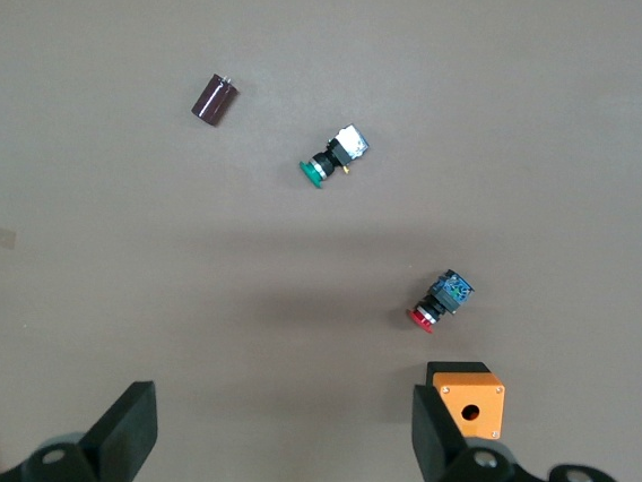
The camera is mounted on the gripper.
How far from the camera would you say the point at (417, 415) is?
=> 141 millimeters
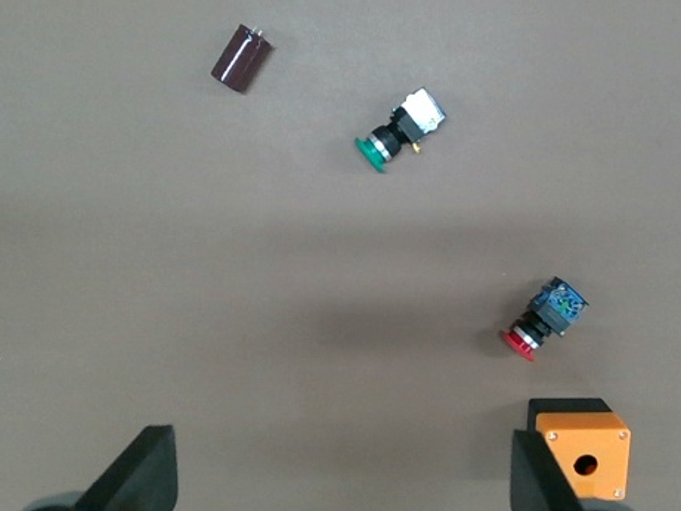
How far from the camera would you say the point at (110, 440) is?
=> 606 millimeters
